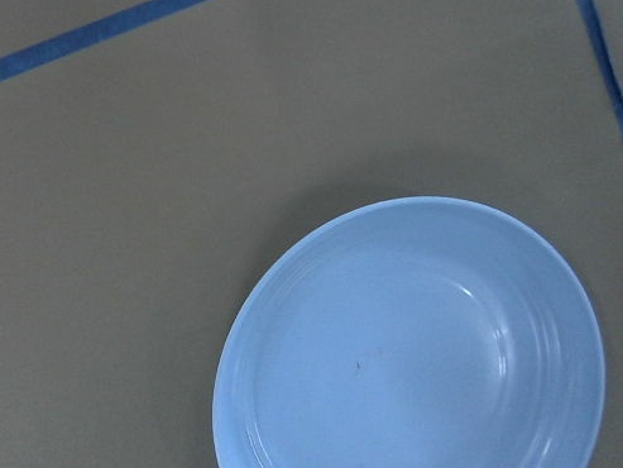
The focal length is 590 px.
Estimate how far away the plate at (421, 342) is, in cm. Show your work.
Real size ≈ 19.5 cm
Edge pixels: (228, 338), (600, 338)
Size in the image = 600 - 228 = 372 px
Depth = focal length · real size / size in the image = 590 · 19.5 / 372 = 30.9 cm
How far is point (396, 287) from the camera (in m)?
0.304
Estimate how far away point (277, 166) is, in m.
0.297
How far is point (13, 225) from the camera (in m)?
0.279
